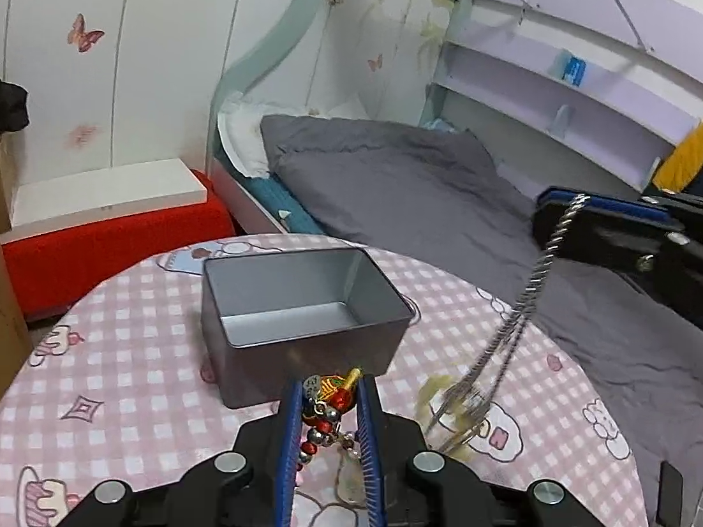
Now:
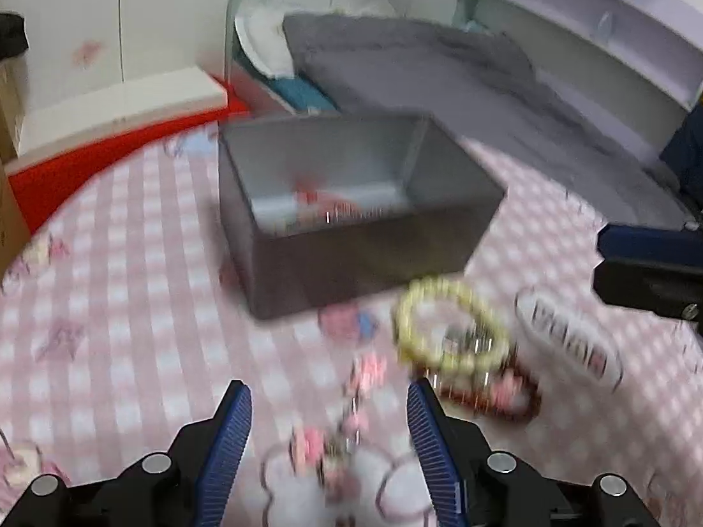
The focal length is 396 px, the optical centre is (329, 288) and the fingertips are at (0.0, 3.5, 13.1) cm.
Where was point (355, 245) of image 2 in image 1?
[301, 353]
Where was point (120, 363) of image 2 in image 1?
[128, 429]
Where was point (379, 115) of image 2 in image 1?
[325, 249]
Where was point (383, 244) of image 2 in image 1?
[322, 353]
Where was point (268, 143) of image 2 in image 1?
[238, 272]
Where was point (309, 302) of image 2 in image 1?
[265, 394]
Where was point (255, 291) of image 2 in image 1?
[226, 384]
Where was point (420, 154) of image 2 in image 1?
[355, 281]
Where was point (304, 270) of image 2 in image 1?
[262, 371]
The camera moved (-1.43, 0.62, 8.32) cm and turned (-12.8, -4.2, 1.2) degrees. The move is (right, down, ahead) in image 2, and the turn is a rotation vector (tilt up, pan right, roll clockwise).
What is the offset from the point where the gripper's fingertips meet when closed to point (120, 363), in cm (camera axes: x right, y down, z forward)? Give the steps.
In image 1: (128, 429)
Lens distortion: too large to triangulate
Depth by eye ≈ 17.2 cm
Right of the camera ≈ -10.3 cm
Down from the camera ≈ 3.7 cm
Offset = (right, down, depth) − fingertips = (-10.3, 3.7, 17.2) − (0.0, 3.5, 13.1) = (-10.3, 0.2, 4.1) cm
Would the fingertips close on that exact spot? no
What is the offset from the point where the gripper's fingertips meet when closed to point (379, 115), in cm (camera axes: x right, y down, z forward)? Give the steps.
In image 1: (325, 249)
Lens distortion: too large to triangulate
Depth by eye ≈ 23.3 cm
Right of the camera ≈ 3.2 cm
Down from the camera ≈ -11.0 cm
Offset = (right, down, depth) − fingertips = (3.2, -11.0, 23.3) − (0.0, 3.5, 13.1) = (3.2, -14.5, 10.2) cm
Would the fingertips close on that exact spot? no
